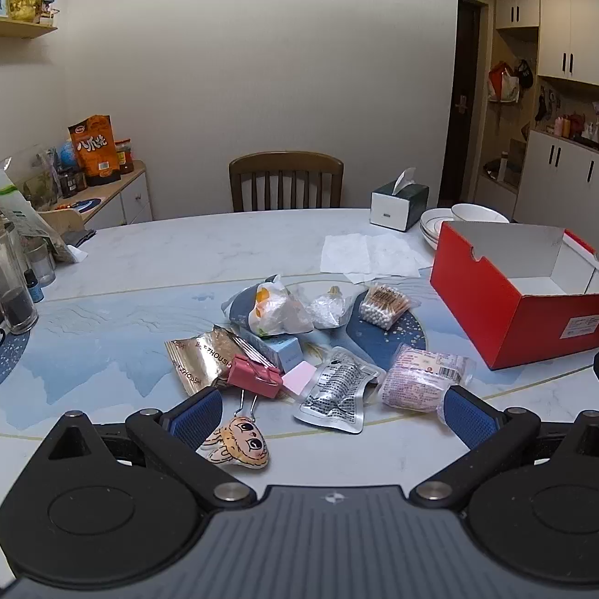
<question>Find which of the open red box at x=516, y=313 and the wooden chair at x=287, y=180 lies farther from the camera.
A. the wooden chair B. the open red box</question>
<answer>A</answer>
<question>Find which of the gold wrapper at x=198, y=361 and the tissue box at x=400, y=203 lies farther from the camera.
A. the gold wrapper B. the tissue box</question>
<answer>B</answer>
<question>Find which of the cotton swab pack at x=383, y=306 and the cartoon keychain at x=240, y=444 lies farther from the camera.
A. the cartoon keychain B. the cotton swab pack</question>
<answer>B</answer>
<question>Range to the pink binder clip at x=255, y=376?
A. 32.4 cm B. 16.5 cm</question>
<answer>A</answer>
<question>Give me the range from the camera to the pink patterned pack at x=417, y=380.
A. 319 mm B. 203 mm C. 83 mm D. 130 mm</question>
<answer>A</answer>
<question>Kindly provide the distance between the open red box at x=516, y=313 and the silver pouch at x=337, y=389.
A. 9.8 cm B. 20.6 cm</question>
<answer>B</answer>
